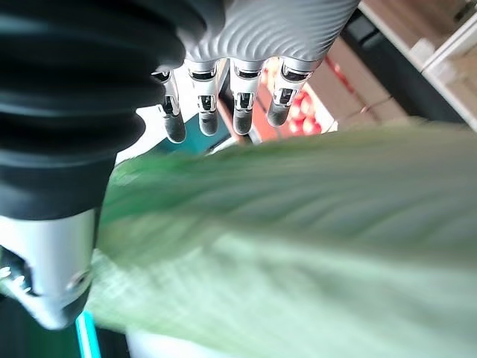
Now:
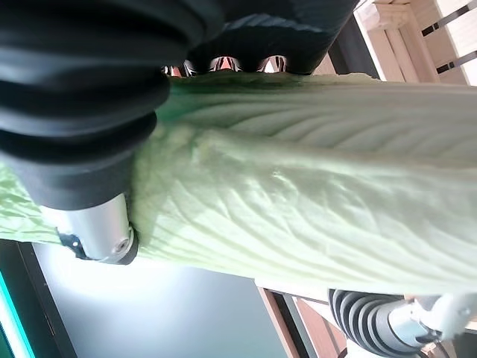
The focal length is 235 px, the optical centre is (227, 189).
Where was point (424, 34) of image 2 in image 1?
out of view
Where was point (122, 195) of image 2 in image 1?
on the gripper
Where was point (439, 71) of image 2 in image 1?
out of view
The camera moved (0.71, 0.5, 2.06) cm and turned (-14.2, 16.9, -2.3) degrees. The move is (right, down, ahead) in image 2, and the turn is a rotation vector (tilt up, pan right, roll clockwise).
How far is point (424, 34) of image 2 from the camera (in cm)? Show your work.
In image 1: out of view, so can't triangulate
Estimated depth ≈ 46.5 cm
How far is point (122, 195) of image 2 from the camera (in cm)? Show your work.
In image 1: it moves with the camera, so can't triangulate
Estimated depth ≈ 8.7 cm
